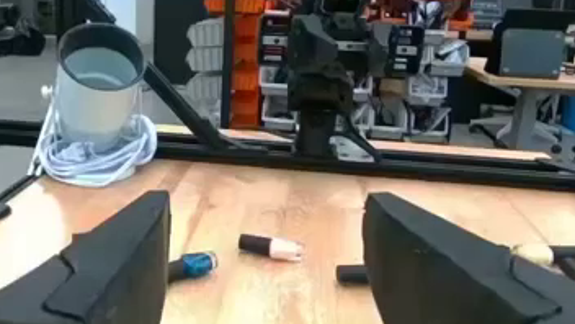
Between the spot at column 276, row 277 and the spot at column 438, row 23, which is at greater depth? The spot at column 438, row 23
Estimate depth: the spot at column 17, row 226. 521 millimetres
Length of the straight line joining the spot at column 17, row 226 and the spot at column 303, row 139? 398 millimetres
